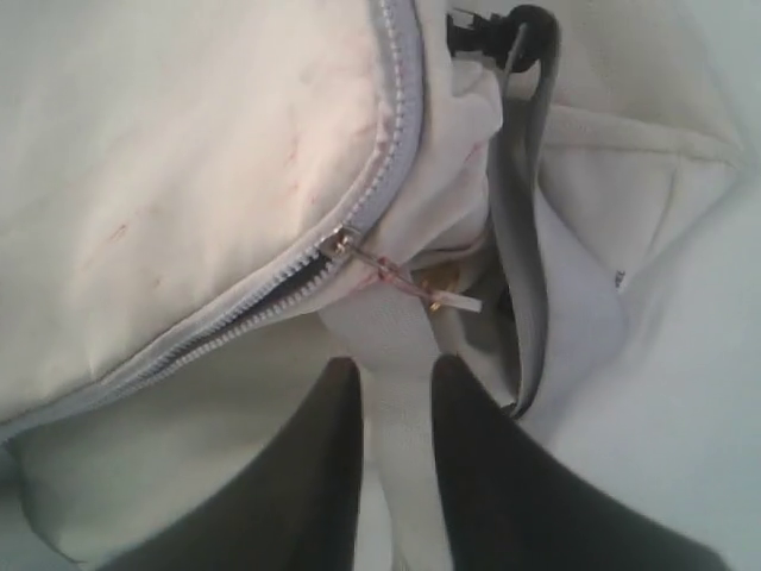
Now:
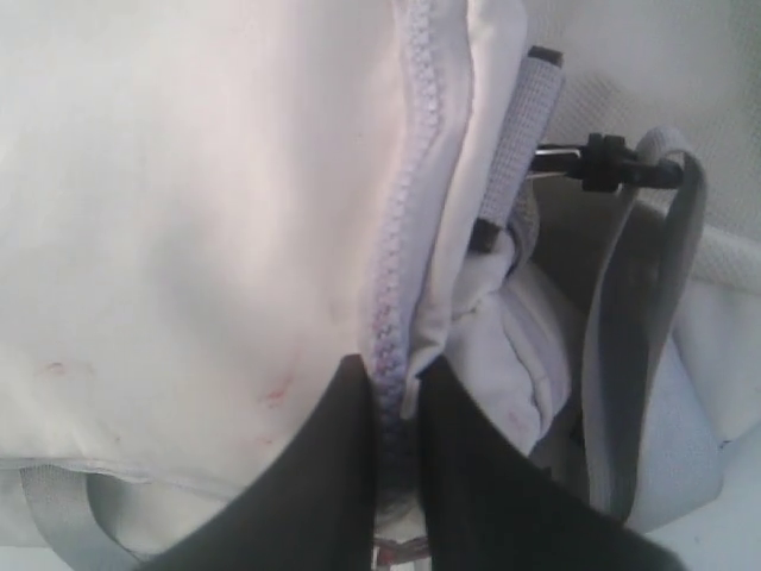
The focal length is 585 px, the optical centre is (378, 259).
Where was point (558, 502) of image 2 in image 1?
on the gripper
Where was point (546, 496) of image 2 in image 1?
on the gripper
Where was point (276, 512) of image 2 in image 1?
on the gripper
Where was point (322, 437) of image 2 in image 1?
on the gripper
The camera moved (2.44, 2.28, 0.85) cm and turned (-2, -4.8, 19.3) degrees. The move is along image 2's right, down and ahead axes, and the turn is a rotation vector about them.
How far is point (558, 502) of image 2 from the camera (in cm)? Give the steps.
Match in image 1: it moves with the camera, so can't triangulate
Depth ≈ 6.8 cm
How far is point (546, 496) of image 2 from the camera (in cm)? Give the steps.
Match in image 1: it moves with the camera, so can't triangulate
Depth ≈ 7.0 cm
